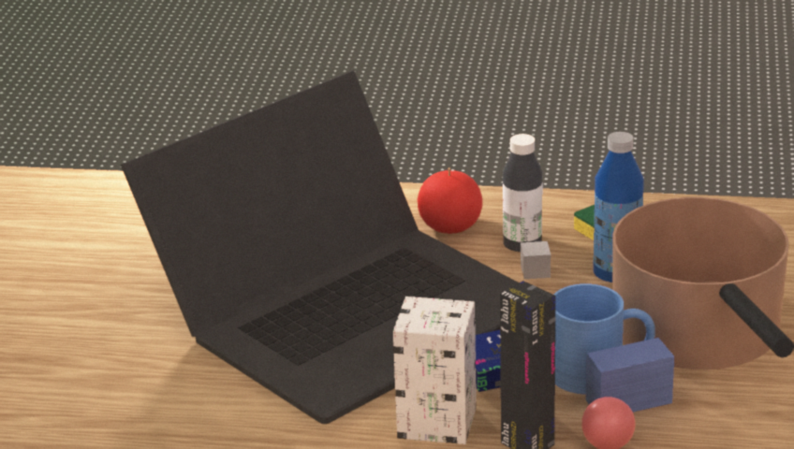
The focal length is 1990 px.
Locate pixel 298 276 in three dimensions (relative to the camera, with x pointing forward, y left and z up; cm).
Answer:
(241.9, 12.0, -6.3)

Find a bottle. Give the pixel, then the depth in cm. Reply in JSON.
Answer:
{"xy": [614, 198], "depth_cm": 236.6}

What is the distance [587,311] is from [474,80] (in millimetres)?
2273

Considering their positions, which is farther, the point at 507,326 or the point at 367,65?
the point at 367,65

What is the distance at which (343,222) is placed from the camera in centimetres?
246.7

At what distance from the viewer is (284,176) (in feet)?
7.972

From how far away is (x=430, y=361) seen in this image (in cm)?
209.8

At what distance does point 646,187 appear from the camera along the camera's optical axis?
13.225ft

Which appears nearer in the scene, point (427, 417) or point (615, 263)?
point (427, 417)

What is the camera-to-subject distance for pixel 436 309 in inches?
83.57

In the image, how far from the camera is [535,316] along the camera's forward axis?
2029 millimetres

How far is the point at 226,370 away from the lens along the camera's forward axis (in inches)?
89.86

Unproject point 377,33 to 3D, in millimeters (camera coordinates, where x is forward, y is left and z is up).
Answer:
(4734, 46, 455)

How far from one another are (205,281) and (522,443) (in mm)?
459

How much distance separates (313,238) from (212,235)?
140 mm

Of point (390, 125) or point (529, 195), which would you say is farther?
point (390, 125)

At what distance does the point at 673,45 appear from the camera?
462.1cm

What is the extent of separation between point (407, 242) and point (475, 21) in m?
2.336
